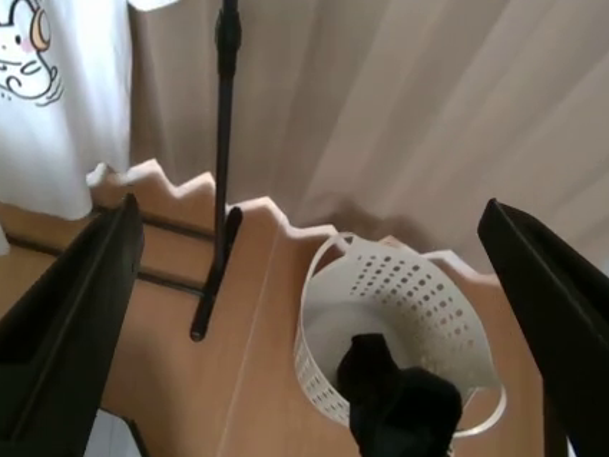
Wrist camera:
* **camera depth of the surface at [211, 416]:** 114.6 centimetres.
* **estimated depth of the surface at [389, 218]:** 130.7 centimetres.
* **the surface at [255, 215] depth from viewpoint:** 143.6 centimetres.
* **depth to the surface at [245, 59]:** 90.0 centimetres.
